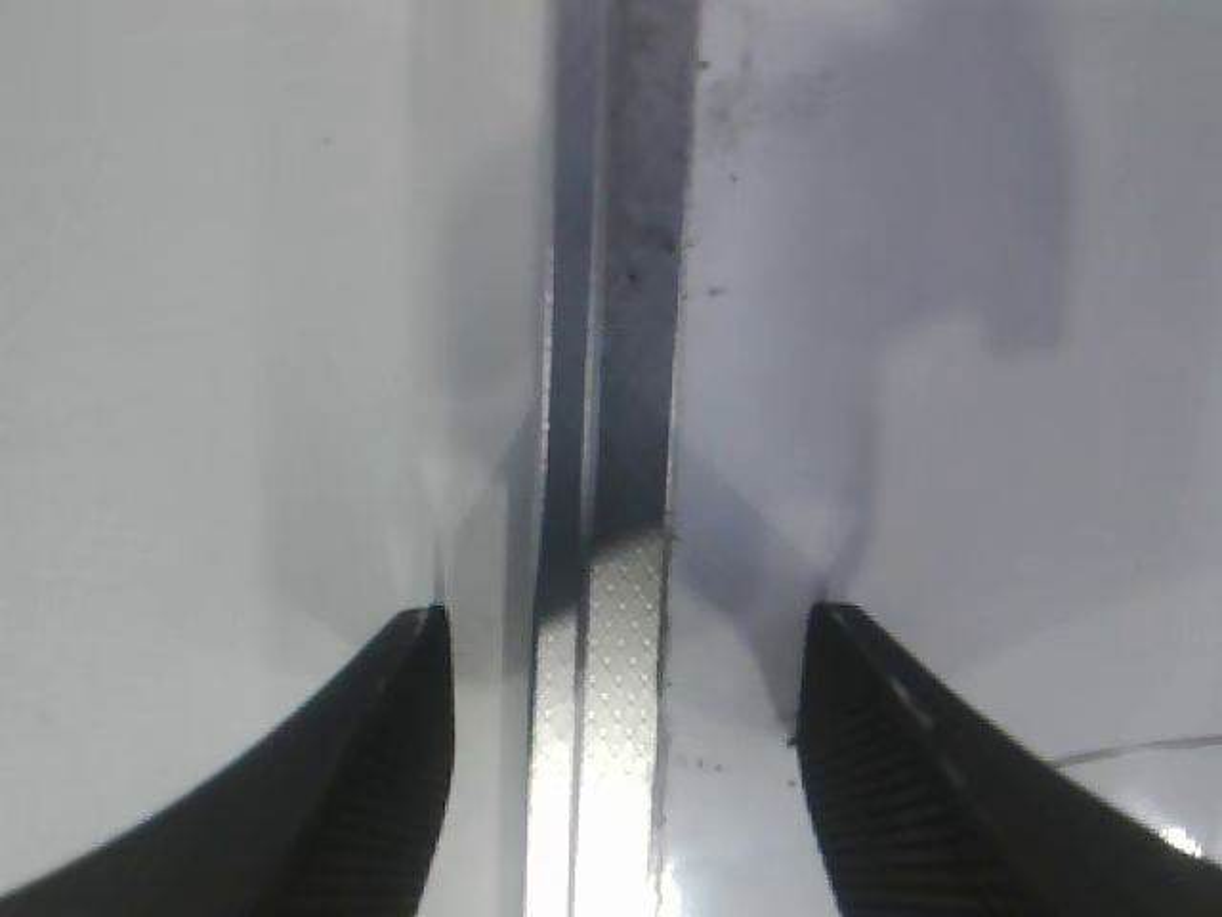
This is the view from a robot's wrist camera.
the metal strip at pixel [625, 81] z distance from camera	11.4 cm
